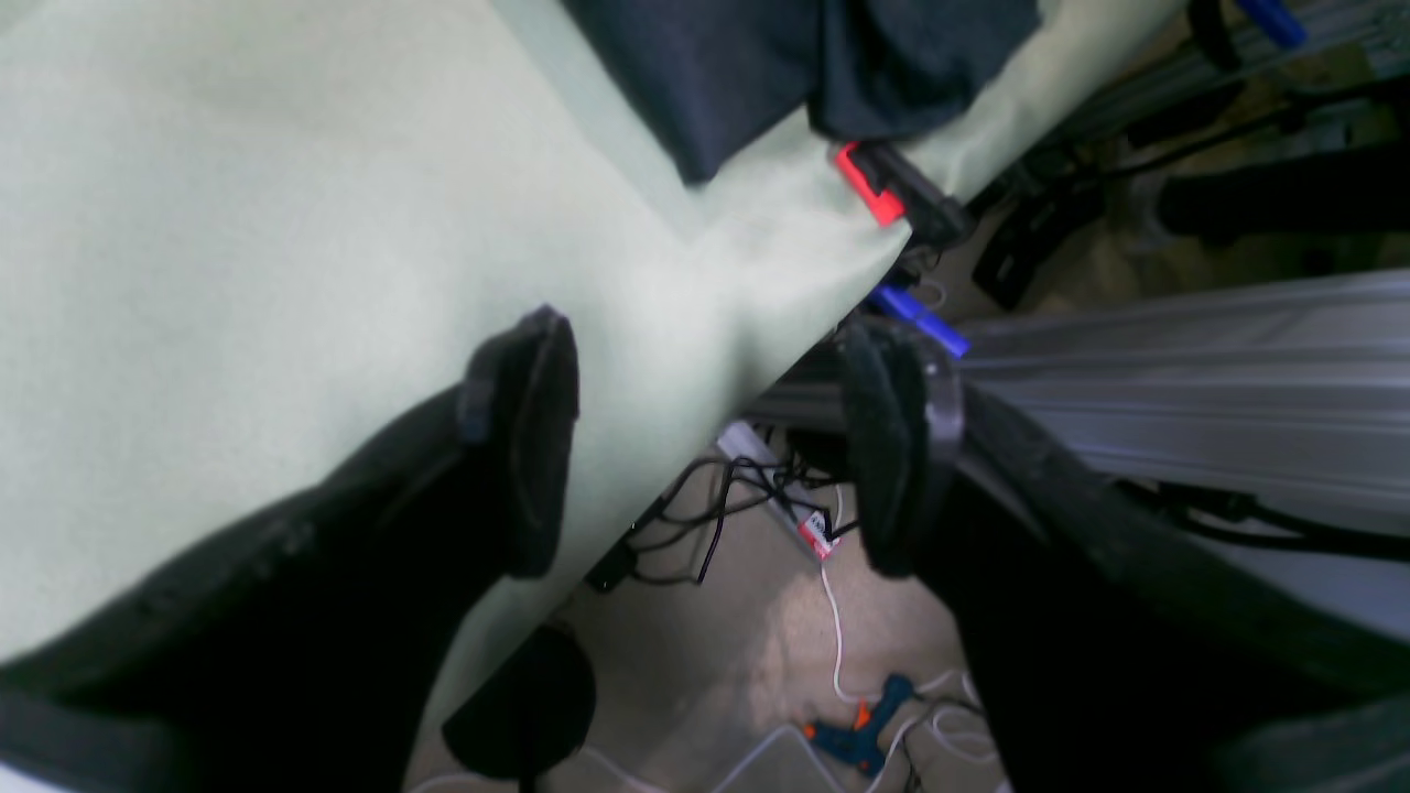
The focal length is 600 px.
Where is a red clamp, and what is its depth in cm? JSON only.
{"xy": [884, 202], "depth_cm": 22.4}
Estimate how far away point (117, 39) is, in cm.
15.0
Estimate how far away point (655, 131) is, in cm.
19.7
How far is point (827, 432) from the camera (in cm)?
54.1
